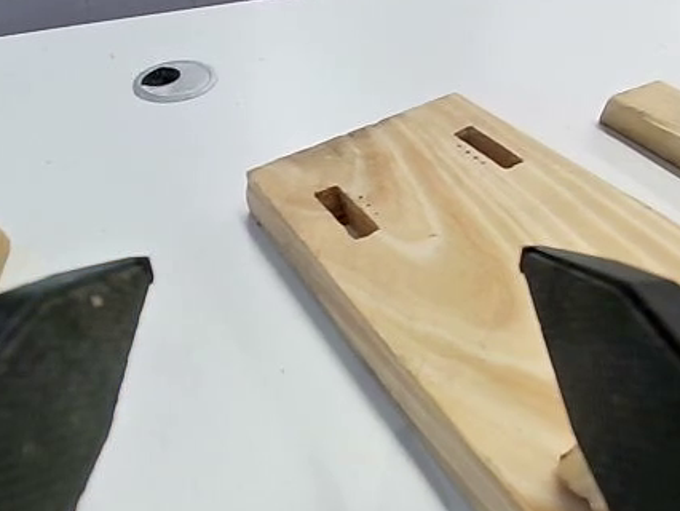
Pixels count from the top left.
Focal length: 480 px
What's the range from the camera to the surface at (19, 206) in mm? A rough figure will do. Digits only. Answer: 245
Find the real distance, not the image one, between the surface at (190, 152) and the surface at (245, 214). (in mm) A rough figure will do. Digits only. Answer: 66
What's the distance from my viewpoint to the surface at (58, 182) in mm? A rough figure will do. Digits only. Answer: 258
Which has more distance from the camera: the surface at (245, 214) or the surface at (106, 430)? Answer: surface at (245, 214)
Straight-line distance, the surface at (58, 182) to the surface at (19, 206) in mm? A rough figure will do. Digits only. Answer: 24
the surface at (190, 152) further than 600 millimetres from cam Answer: no
Does the surface at (256, 358) sit beyond the 390 millimetres mark from the camera? Answer: no
